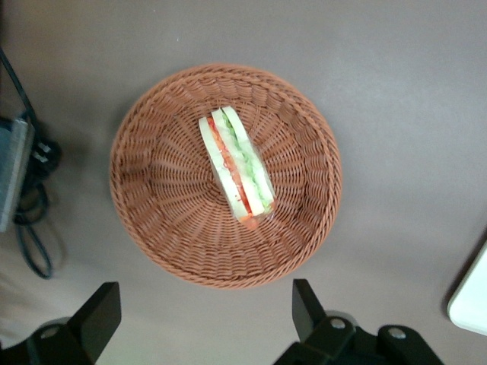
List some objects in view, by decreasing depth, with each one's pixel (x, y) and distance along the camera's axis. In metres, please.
1. brown wicker basket: [166, 195], 0.422 m
2. wrapped sandwich: [244, 179], 0.310 m

